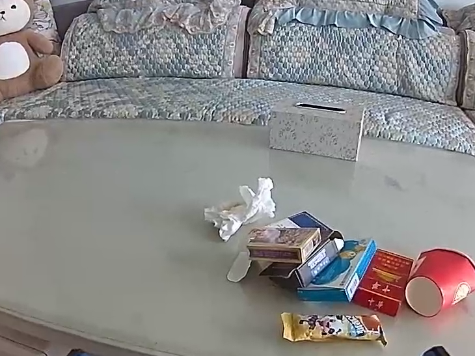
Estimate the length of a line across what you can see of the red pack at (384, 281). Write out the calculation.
Actual span ≈ 5.2 cm
Edges: (364, 274), (405, 289)
Span in pixels = sqrt((405 - 364)^2 + (289 - 274)^2) = 44 px
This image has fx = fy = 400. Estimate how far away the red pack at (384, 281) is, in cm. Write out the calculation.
Depth = focal length * actual span / span in pixels = 400 * 5.2 / 44 = 47.3 cm
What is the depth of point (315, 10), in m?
1.52
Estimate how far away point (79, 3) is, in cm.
183.7
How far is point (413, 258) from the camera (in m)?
0.53
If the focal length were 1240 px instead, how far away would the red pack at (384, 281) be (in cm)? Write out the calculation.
Depth = focal length * actual span / span in pixels = 1240 * 5.2 / 44 = 146.5 cm
